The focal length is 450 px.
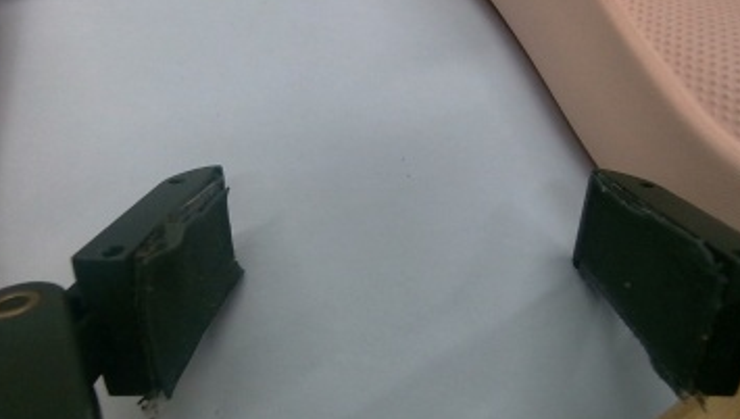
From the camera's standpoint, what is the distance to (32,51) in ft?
0.478

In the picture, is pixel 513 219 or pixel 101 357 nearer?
pixel 101 357

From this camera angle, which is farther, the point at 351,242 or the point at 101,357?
the point at 351,242

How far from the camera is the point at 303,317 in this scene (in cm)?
9.8

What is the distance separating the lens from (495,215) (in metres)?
0.113

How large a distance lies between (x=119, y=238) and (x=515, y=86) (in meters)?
0.117

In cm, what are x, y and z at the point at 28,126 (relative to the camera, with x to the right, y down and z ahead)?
(-9.7, -2.4, 12.8)

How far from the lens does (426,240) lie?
0.109 metres

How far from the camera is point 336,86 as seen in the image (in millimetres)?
138

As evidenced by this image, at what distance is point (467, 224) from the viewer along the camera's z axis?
0.366 feet

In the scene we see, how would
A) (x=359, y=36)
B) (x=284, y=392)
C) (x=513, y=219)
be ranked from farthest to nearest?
(x=359, y=36) > (x=513, y=219) > (x=284, y=392)

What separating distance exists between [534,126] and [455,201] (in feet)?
0.121

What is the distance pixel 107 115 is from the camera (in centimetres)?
13.0

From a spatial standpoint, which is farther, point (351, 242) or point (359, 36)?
point (359, 36)

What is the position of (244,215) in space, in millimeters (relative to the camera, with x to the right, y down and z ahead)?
(-31, 2, 112)

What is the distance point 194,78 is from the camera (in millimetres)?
139

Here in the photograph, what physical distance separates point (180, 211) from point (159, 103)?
0.234ft

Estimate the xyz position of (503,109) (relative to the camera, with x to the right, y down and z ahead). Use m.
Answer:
(0.040, -0.030, 0.133)

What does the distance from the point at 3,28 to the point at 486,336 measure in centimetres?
18.1

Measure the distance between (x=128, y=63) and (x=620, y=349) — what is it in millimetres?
157

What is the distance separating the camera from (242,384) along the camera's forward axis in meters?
0.090

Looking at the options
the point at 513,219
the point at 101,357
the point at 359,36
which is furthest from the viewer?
the point at 359,36

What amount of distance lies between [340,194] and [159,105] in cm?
6.3
